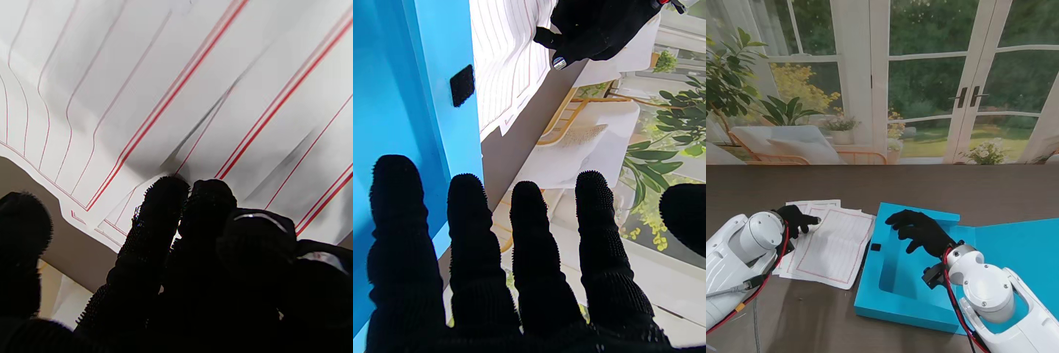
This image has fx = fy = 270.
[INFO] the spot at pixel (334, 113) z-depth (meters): 0.099
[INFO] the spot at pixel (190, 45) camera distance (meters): 0.102
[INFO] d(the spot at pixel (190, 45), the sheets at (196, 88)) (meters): 0.016
